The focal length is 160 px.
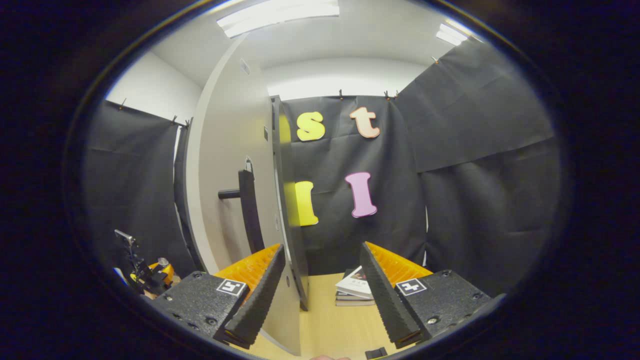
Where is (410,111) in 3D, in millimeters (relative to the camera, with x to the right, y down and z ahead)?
(561, -515, 787)

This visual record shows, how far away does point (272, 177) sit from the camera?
0.409 meters

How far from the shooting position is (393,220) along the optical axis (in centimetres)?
84.4

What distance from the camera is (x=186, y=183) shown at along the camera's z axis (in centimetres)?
9.5

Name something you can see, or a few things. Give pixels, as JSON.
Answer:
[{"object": "black cloth wall", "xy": [474, 175]}, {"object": "light wooden tabletop", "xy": [325, 325]}]

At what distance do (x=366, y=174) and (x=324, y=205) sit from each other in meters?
0.320

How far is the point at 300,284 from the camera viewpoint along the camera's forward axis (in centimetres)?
41.1

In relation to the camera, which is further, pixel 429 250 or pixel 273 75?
pixel 273 75

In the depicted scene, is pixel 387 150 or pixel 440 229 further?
pixel 387 150

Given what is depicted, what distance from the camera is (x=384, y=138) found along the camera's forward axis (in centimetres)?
89.8

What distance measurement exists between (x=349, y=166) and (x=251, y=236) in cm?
86.4

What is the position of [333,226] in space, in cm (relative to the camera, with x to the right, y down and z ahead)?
(7.2, 28.0, 88.7)

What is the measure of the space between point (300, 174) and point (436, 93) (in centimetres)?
97.1

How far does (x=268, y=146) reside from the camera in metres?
0.392

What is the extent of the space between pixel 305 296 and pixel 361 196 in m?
0.650

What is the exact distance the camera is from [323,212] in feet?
2.967

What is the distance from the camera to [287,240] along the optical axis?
42.6 cm
